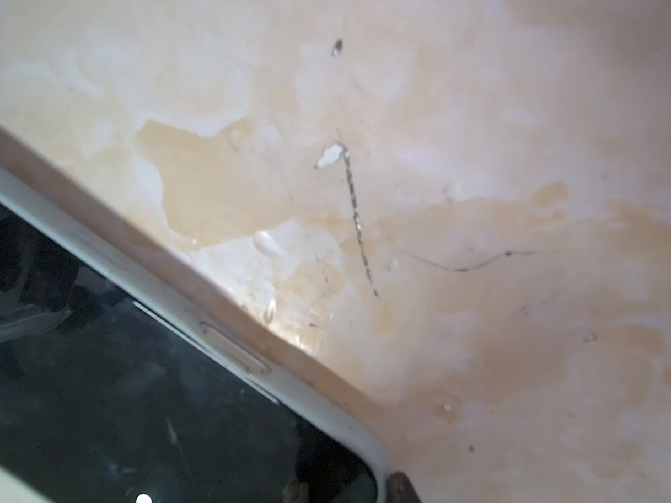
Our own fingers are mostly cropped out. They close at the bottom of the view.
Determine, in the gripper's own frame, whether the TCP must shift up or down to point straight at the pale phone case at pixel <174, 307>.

up

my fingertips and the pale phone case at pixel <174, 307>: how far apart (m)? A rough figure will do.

0.06

